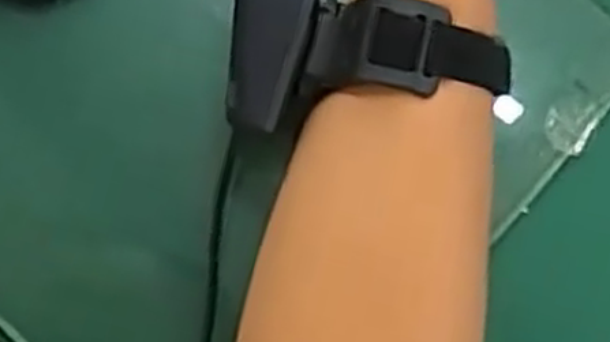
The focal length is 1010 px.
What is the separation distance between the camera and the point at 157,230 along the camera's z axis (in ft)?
1.392

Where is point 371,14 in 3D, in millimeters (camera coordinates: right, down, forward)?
(25, -58, 368)

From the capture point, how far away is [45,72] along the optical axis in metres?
0.433

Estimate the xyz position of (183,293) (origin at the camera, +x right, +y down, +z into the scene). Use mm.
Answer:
(-51, 51, 421)

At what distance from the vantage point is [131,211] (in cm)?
42.6

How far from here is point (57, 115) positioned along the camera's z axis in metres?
0.431

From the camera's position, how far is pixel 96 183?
1.402ft

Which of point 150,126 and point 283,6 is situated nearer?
point 283,6

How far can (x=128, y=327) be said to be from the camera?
0.421 m

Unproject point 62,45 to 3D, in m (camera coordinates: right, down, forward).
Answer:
(-0.107, -0.055, 0.435)

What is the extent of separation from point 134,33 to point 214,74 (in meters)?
0.041

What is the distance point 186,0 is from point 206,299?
0.423 ft

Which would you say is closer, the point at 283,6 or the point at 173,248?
the point at 283,6

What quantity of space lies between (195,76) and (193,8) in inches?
1.23

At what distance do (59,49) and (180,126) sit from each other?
0.065 m

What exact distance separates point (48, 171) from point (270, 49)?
0.118m

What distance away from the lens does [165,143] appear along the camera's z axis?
0.427 m

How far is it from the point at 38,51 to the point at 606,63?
0.808 feet

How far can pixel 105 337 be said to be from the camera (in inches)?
16.53

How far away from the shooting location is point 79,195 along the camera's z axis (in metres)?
0.427
